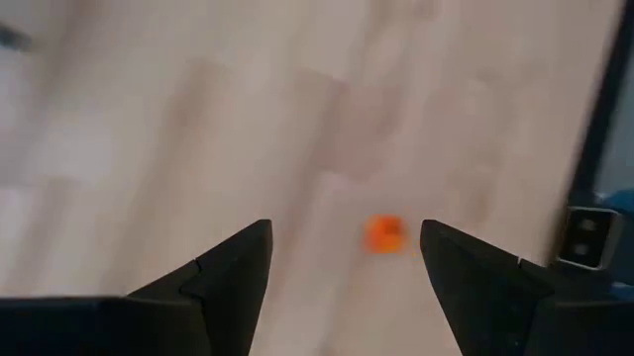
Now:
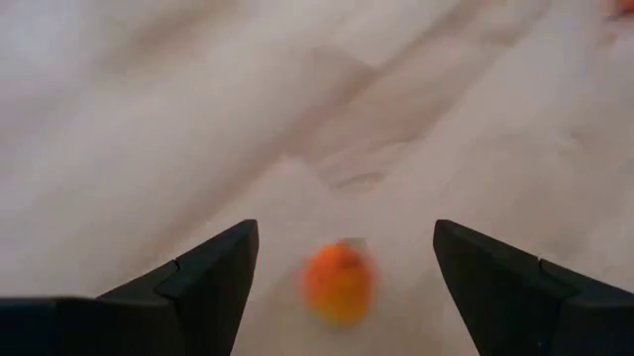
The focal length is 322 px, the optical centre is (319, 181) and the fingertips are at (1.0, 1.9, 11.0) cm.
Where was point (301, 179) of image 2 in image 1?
[343, 186]
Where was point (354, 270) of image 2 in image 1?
[394, 232]
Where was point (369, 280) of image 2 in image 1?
[403, 233]
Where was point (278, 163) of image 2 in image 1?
[322, 182]
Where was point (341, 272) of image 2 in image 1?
[388, 236]
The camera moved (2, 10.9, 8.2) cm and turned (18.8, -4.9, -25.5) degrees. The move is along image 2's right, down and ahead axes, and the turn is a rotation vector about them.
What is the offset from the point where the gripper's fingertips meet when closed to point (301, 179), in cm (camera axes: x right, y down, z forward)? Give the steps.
Same point in image 1: (343, 186)
Lens distortion: small
Corrected for the turn = (343, 186) rotated by (-18.8, 4.9, 25.5) degrees = (343, 311)
Shift in y = 311 − 179 = 132 px
Pixels from centre = 311 − 181 = 130 px
Depth = (focal length × move down − pixels from centre × move ahead) ÷ shift = (322 × 10.9 − 130 × 8.2) ÷ 132 = (3509.8 − 1066) ÷ 132 = 2443.8 ÷ 132 = 18.5 cm
Right of the camera = (x − centre x) × depth ÷ focal length = (301 − 319) × 18.5 ÷ 322 = -1.0 cm
Down from the camera = (y − centre y) × depth ÷ focal length = (179 − 181) × 18.5 ÷ 322 = -0.1 cm
From the fingertips = (right, down, depth) − fingertips = (-1.0, -0.1, 18.5) − (1.0, 1.9, 11.0) = (-2.0, -2.0, 7.5) cm
Between the fingers? no
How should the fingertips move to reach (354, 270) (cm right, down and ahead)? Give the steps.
Same point in image 1: (394, 232)
Lens distortion: small
Corrected for the turn = (394, 232) rotated by (-18.8, 4.9, 25.5) degrees = (375, 390)
Shift in y = 390 − 270 = 120 px
Pixels from centre = 390 − 181 = 209 px
Depth = (focal length × move down − pixels from centre × move ahead) ÷ shift = (322 × 10.9 − 209 × 8.2) ÷ 120 = (3509.8 − 1713.8) ÷ 120 = 1796 ÷ 120 = 15.0 cm
Right of the camera = (x − centre x) × depth ÷ focal length = (354 − 319) × 15.0 ÷ 322 = 1.6 cm
Down from the camera = (y − centre y) × depth ÷ focal length = (270 − 181) × 15.0 ÷ 322 = 4.1 cm
From the fingertips = (right, down, depth) − fingertips = (1.6, 4.1, 15.0) − (1.0, 1.9, 11.0) = (0.6, 2.2, 4.0) cm
Between the fingers? no
